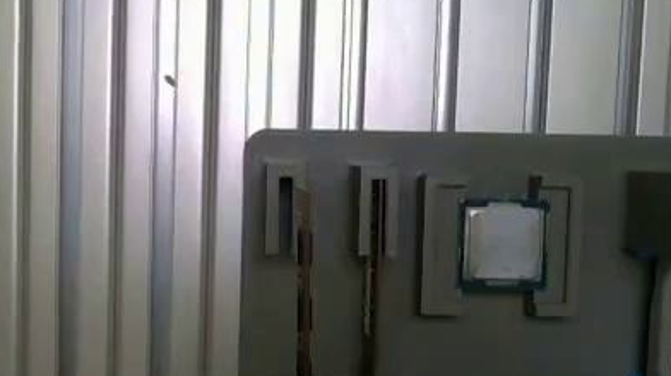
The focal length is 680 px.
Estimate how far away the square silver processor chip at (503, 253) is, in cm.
27.7
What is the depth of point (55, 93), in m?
0.285
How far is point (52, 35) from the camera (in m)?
0.283
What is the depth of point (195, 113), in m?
0.286
